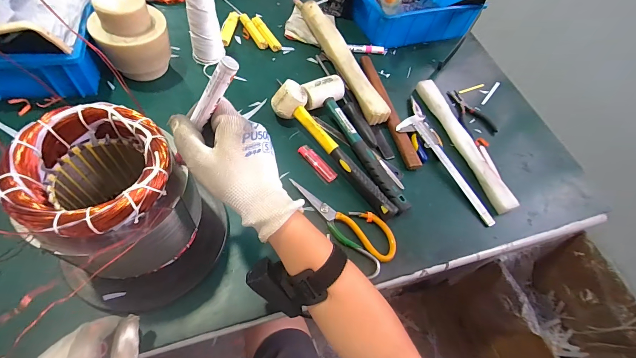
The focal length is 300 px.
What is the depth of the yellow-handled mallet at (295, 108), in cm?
49.4
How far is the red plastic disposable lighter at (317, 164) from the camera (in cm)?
50.4
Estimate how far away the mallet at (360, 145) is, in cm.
51.0
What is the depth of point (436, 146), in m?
0.52
